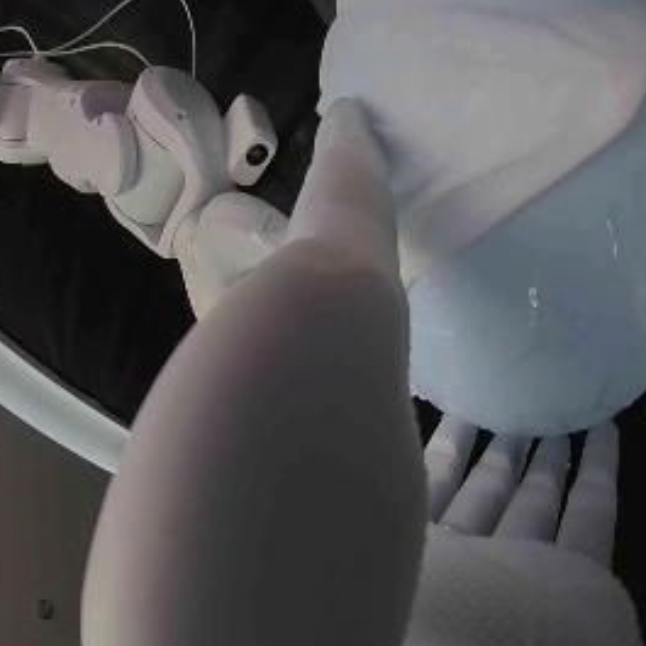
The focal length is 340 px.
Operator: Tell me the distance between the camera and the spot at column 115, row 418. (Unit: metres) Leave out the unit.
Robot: 1.46
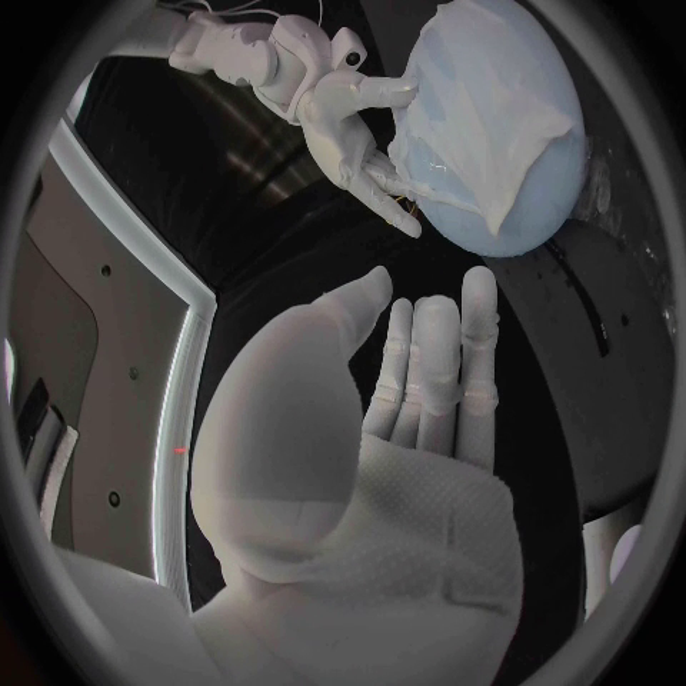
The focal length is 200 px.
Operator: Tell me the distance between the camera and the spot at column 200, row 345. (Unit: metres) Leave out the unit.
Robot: 1.24
